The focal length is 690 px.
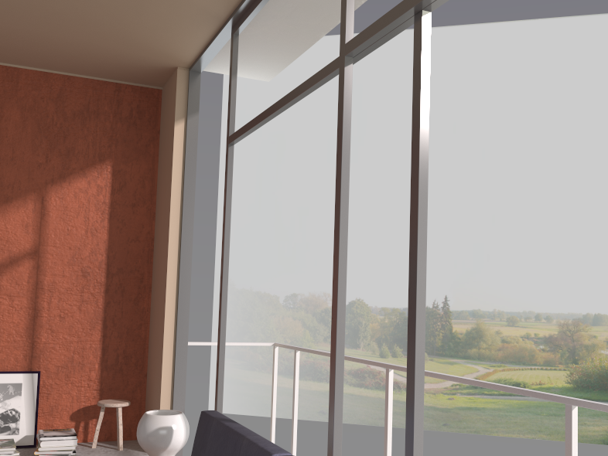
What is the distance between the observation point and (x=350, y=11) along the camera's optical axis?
2737 mm

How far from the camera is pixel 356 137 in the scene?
2245 cm

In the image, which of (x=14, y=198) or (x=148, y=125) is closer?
(x=14, y=198)

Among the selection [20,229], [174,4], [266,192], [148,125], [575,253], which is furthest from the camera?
[266,192]

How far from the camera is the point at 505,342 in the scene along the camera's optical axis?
20.4 metres

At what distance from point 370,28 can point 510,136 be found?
64.3ft

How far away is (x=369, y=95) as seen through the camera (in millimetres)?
22488

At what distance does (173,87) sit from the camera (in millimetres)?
5326

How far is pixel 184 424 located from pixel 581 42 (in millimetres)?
20956

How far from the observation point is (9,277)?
5.19 m

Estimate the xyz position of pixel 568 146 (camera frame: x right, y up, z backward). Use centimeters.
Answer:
(793, 244, -2053)

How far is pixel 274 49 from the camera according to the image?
4.83 m

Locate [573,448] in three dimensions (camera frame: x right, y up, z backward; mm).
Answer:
(985, -806, -2477)

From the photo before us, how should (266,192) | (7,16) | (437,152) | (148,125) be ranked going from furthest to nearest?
(266,192), (437,152), (148,125), (7,16)

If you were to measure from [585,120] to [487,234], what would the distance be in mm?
4409

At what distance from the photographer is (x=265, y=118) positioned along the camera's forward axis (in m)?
3.67

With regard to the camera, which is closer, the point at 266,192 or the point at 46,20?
the point at 46,20

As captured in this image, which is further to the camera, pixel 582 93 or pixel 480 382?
pixel 582 93

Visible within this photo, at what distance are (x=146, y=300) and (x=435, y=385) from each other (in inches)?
657

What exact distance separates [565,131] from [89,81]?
1792cm

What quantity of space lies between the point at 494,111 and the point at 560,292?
5862 millimetres

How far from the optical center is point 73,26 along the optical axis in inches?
179

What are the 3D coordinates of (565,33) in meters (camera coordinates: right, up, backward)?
(7.96, 5.91, -20.93)
